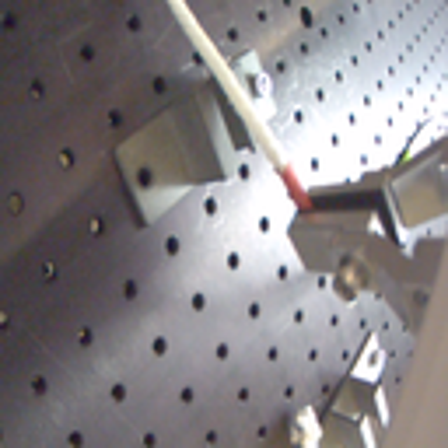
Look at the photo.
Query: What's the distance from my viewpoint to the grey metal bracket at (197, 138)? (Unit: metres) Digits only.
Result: 0.147
